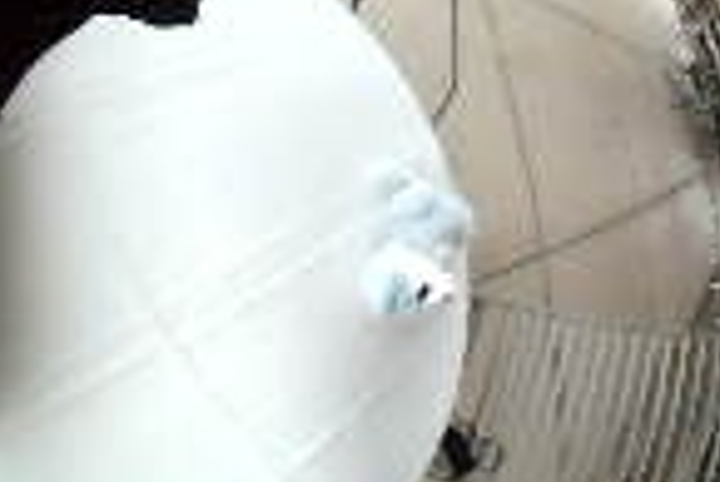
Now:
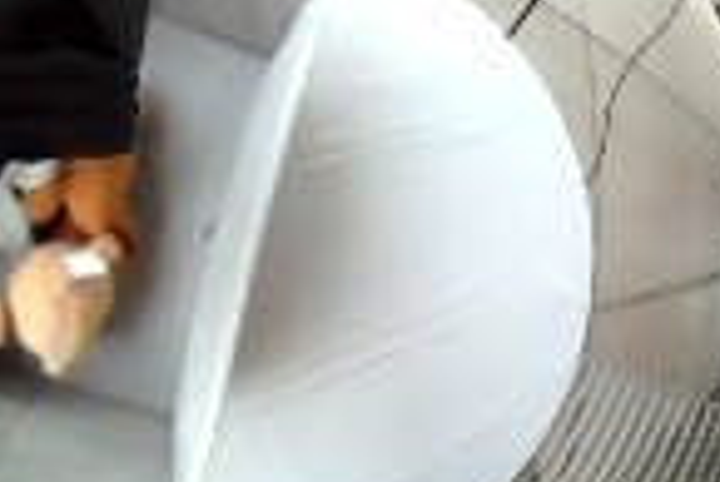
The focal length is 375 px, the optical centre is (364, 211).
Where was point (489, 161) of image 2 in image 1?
[262, 84]
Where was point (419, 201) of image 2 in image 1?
[157, 151]
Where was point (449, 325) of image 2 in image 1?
[234, 307]
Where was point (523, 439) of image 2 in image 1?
[413, 438]
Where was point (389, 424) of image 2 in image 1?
[180, 449]
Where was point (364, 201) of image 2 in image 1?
[80, 166]
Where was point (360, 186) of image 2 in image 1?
[72, 150]
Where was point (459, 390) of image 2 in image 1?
[276, 392]
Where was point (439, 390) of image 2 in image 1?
[243, 396]
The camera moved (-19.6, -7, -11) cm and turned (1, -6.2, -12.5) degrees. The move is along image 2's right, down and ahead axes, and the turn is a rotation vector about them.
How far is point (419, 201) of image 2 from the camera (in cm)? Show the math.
Same point in image 1: (157, 151)
Lens distortion: too large to triangulate
Depth ≈ 42.8 cm
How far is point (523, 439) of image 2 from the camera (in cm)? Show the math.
Same point in image 1: (413, 438)
Lens distortion: too large to triangulate
Depth ≈ 46.9 cm
